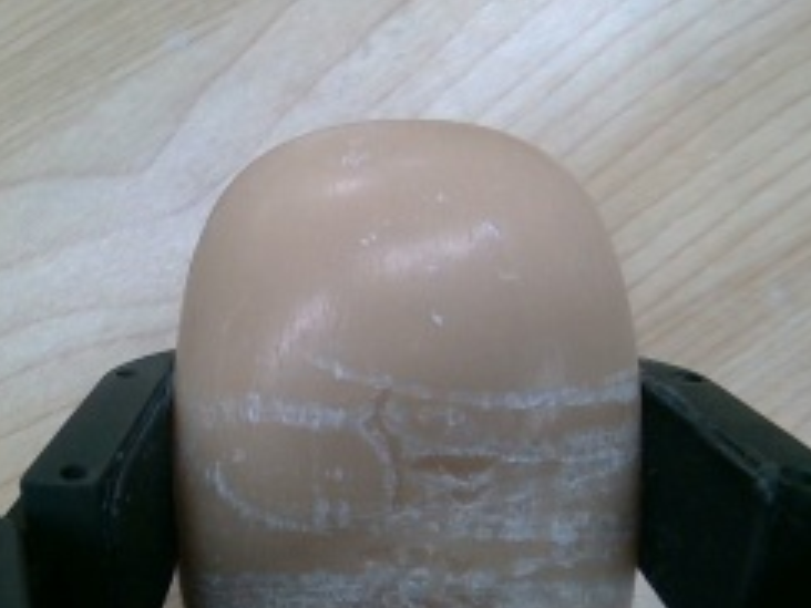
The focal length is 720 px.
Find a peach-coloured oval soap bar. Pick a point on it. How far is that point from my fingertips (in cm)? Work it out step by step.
Where the fingertips would meet: at (390, 408), depth ≈ 11.2 cm
Peach-coloured oval soap bar: at (407, 377), depth ≈ 6.7 cm
Forward = object depth - fingertip depth = 6.7 - 11.2 = -4.5 cm
Right of the fingertips ≈ -0.2 cm
Down from the fingertips ≈ -0.4 cm
Distance = √(forward² + right² + down²) = √((-4.5)² + (-0.2)² + (-0.4)²) = 4.5 cm
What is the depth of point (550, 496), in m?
0.070
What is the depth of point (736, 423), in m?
0.073
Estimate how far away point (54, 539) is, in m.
0.066
